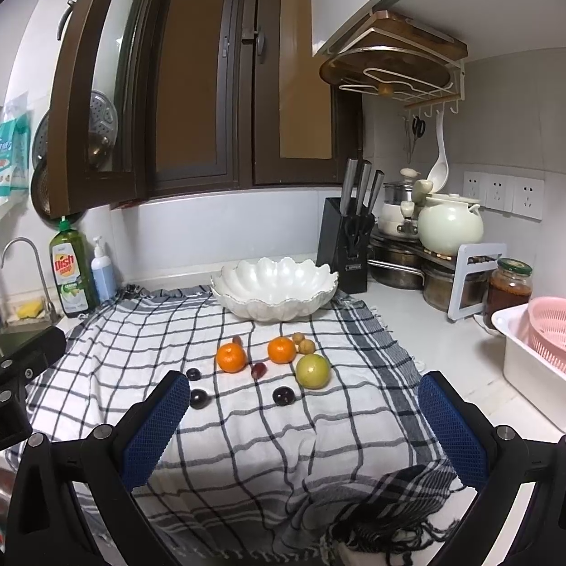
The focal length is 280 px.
[request] With a barrier placed midway between the jar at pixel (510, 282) and the green-yellow fruit at pixel (314, 368), which side of it in the image, right or left, would the arm reach to grab the green-yellow fruit at pixel (314, 368)? Format: JSON
[reply] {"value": "left"}
[request] With the camera held level facing south, which way from centre lies the jar, west or east? Format: JSON
[reply] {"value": "west"}
[request] In standard image coordinates, where y grows downward, which of the jar or the green-yellow fruit at pixel (314, 368) has the smaller y value? Format: JSON
[reply] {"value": "the jar"}
